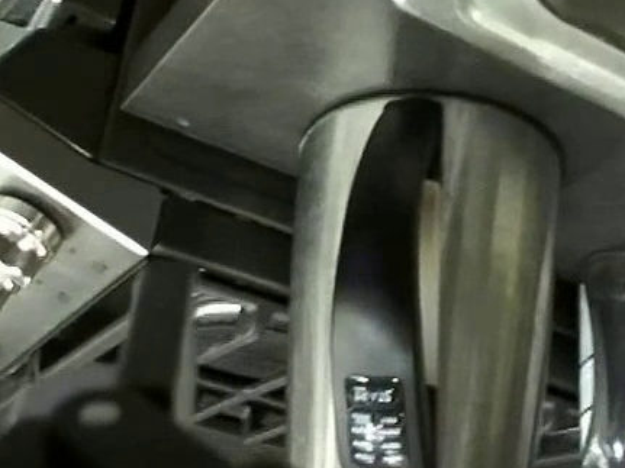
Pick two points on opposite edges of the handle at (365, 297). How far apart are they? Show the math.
Physical size ≈ 3.7 cm
Edge pixels: (331, 297), (418, 299)
Size in pixels = sqrt((418 - 331)^2 + (299 - 297)^2) = 87 px
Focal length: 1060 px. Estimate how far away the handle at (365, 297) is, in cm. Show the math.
Distance from the camera = focal length * physical size / size in pixels = 1060 * 3.7 / 87 = 45.1 cm
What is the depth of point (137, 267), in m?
0.64
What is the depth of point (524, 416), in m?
0.52
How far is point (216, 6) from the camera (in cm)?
53.5
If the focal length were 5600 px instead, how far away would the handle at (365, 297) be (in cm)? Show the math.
Distance from the camera = focal length * physical size / size in pixels = 5600 * 3.7 / 87 = 238.2 cm
